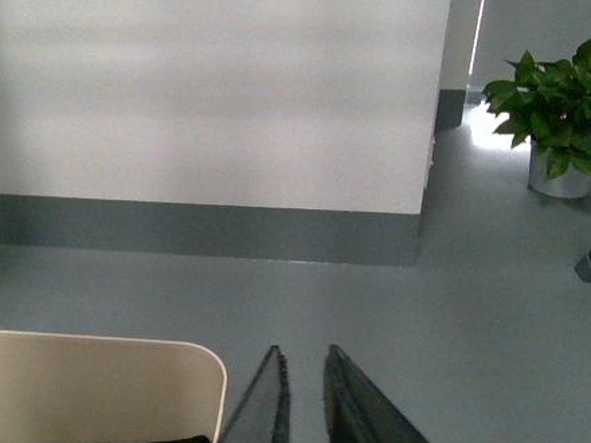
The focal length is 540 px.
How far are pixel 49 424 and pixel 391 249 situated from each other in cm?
64.6

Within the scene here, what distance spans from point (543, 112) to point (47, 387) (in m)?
1.094

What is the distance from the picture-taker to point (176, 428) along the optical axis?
1.626 feet

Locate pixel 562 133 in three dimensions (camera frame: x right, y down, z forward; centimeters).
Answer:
(54.5, -18.0, 115.3)

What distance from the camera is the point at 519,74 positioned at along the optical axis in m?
1.242

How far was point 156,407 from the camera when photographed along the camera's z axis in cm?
48.5

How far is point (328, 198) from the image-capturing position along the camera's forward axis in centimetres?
93.1

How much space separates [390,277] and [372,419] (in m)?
0.889

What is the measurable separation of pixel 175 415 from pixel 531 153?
103.1 cm

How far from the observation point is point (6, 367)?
46.1 cm

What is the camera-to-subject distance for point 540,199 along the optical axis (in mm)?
1205

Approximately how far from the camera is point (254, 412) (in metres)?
0.078

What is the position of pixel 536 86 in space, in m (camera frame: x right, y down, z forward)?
(0.506, -0.285, 1.184)

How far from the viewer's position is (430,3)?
0.783 meters

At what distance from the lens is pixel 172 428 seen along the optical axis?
0.496 metres

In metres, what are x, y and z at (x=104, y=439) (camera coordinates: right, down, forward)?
(-0.189, 0.216, 0.506)
